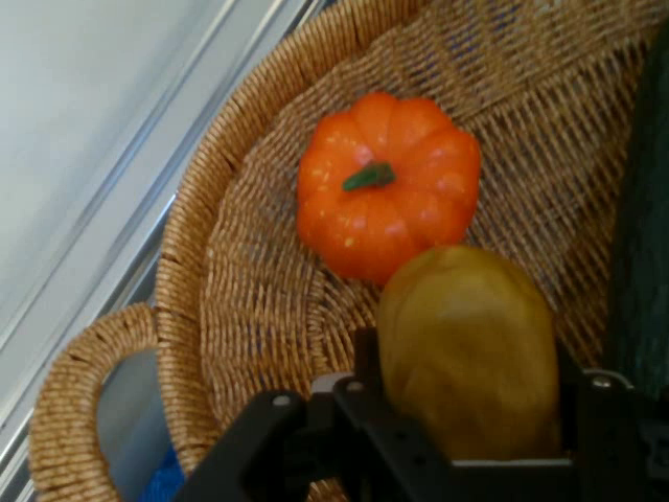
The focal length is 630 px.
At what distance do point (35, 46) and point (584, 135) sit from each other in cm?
30.3

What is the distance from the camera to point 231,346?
27.7cm

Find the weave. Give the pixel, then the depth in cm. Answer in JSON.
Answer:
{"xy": [241, 303], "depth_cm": 28.6}

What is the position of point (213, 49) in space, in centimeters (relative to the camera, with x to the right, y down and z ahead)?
(-7.7, -12.7, 40.3)

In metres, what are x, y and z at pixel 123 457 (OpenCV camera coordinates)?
(-0.112, 0.111, 0.340)

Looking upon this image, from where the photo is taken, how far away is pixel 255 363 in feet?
0.920

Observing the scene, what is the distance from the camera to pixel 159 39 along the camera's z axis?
413mm

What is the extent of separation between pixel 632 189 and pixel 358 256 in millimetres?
111

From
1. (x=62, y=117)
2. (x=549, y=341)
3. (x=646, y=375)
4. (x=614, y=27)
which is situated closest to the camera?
(x=549, y=341)

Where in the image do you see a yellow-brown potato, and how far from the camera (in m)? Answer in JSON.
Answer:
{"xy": [464, 350], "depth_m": 0.134}

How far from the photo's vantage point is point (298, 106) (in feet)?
0.946

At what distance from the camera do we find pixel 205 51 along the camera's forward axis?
0.404m

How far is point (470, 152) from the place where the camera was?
26.0 centimetres

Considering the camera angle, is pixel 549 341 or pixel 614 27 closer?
pixel 549 341

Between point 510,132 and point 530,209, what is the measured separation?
1.56 inches

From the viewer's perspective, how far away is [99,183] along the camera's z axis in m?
0.398

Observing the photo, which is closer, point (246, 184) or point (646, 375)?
point (646, 375)

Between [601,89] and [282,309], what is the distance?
0.594 feet

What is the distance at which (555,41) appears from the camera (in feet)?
0.989
